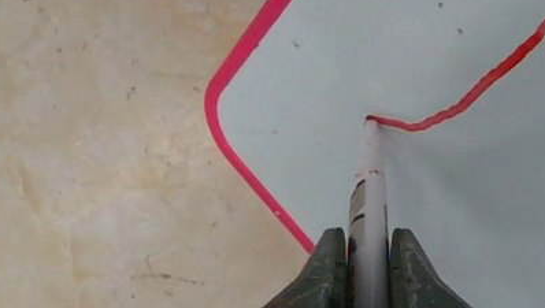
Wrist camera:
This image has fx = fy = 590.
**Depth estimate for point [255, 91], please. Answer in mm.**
218 mm.

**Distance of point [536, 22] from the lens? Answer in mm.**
It's roughly 138 mm from the lens.

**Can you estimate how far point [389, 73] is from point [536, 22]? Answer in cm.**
4.8 cm

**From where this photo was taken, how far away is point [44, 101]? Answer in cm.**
I'd estimate 28.2 cm.

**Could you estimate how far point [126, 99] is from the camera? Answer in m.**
0.277 m.

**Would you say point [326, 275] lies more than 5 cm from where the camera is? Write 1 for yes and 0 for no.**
1

